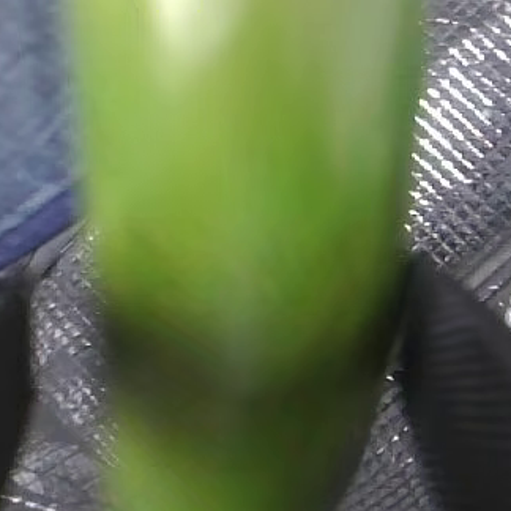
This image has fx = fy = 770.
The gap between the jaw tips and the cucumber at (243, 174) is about 1.7 in.
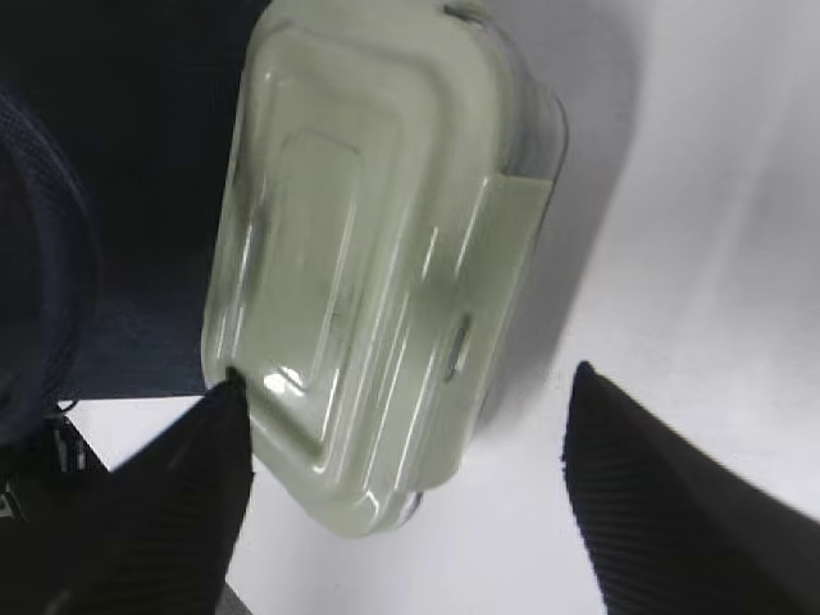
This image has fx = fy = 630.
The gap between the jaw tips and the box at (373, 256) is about 1.9 in.
